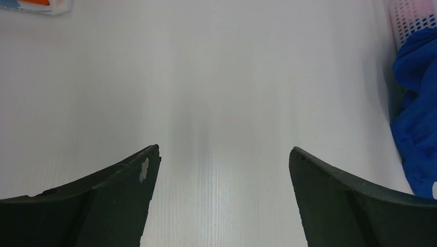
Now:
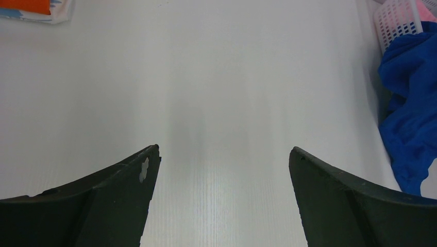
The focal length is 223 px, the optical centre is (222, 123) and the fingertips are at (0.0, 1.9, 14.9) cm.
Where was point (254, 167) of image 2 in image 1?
[259, 166]
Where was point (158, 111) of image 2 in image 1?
[162, 109]
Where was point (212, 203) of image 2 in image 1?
[216, 202]
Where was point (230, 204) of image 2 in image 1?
[235, 204]
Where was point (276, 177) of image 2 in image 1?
[282, 177]
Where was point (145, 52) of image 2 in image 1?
[149, 48]
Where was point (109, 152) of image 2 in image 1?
[113, 150]
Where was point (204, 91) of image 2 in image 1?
[209, 89]
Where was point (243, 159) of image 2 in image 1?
[248, 158]
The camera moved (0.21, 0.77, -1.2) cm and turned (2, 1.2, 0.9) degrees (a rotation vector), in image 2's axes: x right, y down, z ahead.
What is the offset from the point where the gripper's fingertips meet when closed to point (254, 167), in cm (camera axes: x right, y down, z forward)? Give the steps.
In image 1: (259, 166)
Lens distortion: small
Corrected for the turn = (259, 166) rotated by (-2, -1.2, -0.9) degrees = (255, 173)
Parallax in y = 173 − 167 = 6 px, too small to triangulate
Depth by eye ≈ 35.6 cm
Right of the camera = (x − centre x) × depth ÷ focal length = (254 − 222) × 35.6 ÷ 223 = 5.1 cm
Down from the camera = (y − centre y) × depth ÷ focal length = (167 − 123) × 35.6 ÷ 223 = 7.0 cm
From the fingertips = (right, down, depth) − fingertips = (5.1, 7.0, 35.6) − (0.0, 1.9, 14.9) = (5.1, 5.1, 20.7) cm
Between the fingers? no
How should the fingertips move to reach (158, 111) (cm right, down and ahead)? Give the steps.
In image 1: (162, 109)
Lens distortion: small
Corrected for the turn = (162, 109) rotated by (-2, -1.2, -0.9) degrees = (157, 118)
Parallax in y = 118 − 111 = 7 px, too small to triangulate
Depth by eye ≈ 31.2 cm
Right of the camera = (x − centre x) × depth ÷ focal length = (158 − 222) × 31.2 ÷ 223 = -9.0 cm
Down from the camera = (y − centre y) × depth ÷ focal length = (111 − 123) × 31.2 ÷ 223 = -1.7 cm
From the fingertips = (right, down, depth) − fingertips = (-9.0, -1.7, 31.2) − (0.0, 1.9, 14.9) = (-9.0, -3.6, 16.3) cm
Between the fingers? no
